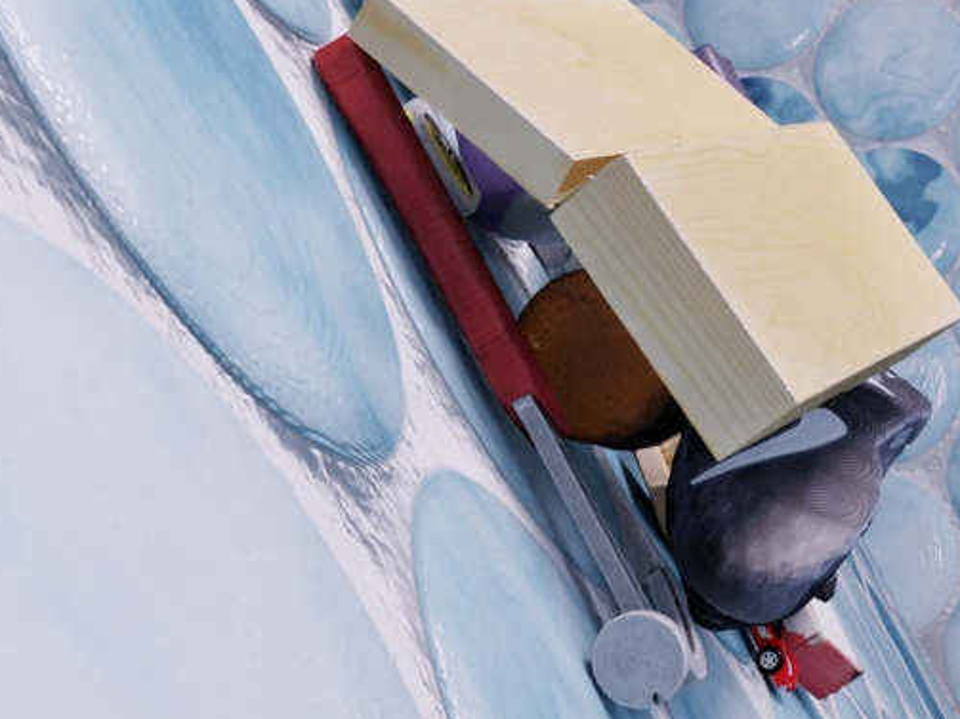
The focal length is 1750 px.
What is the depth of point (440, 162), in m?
0.86
